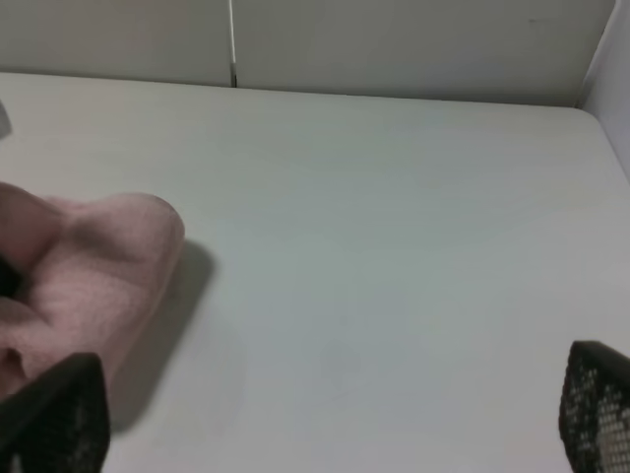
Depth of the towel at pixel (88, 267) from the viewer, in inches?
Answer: 17.0 inches
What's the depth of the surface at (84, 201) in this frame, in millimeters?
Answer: 552 millimeters
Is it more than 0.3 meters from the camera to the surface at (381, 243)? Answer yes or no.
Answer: Yes
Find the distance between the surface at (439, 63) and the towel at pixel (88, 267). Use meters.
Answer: 0.506 meters
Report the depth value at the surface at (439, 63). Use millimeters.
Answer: 748 millimeters
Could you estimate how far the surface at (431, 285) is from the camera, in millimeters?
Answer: 498 millimeters
